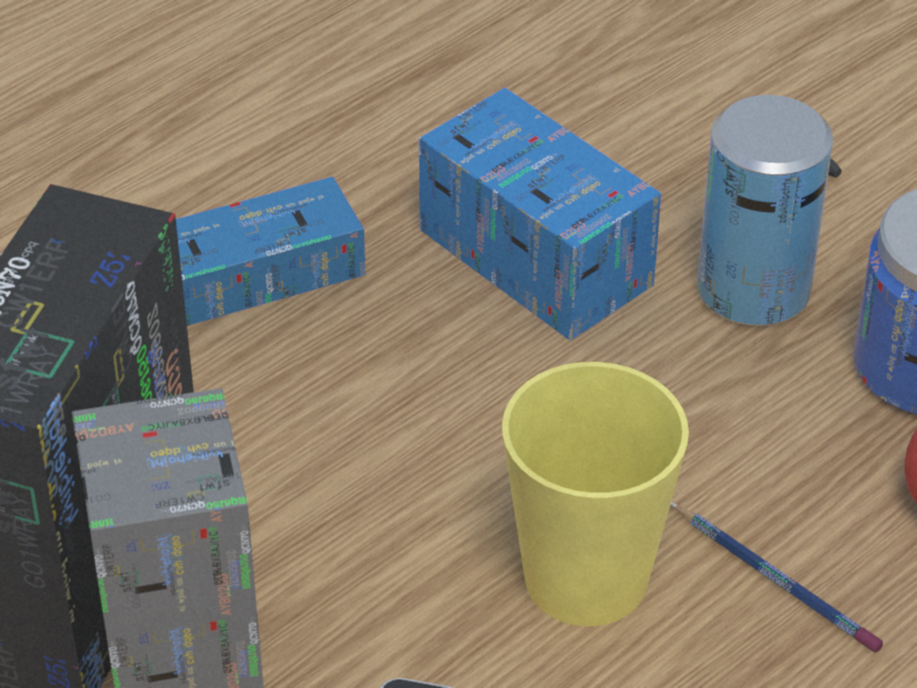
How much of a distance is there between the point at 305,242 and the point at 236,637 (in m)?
0.356

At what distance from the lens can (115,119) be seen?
1.550m

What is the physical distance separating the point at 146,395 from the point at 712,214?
356 millimetres

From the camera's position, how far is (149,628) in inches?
43.15

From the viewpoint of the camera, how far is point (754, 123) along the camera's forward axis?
1.359 m

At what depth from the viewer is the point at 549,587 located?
125.0 centimetres

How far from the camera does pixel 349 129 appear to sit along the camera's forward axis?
5.066 feet

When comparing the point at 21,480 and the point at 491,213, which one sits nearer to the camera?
the point at 21,480

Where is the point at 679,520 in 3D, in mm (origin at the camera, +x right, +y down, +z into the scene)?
(117, 93, 1317)

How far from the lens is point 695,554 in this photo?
51.20 inches

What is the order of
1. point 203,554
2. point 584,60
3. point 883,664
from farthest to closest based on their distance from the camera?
point 584,60 > point 883,664 > point 203,554

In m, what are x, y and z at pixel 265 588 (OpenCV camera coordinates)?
(-0.099, 0.126, 1.284)

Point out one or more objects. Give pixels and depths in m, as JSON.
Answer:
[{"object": "pencil", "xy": [783, 580], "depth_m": 1.279}, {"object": "cup", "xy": [592, 451], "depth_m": 1.273}]

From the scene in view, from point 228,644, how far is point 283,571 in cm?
17.7

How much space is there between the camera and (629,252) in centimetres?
140.4

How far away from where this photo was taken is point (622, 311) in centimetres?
143.0

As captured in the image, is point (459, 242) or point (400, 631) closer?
point (400, 631)
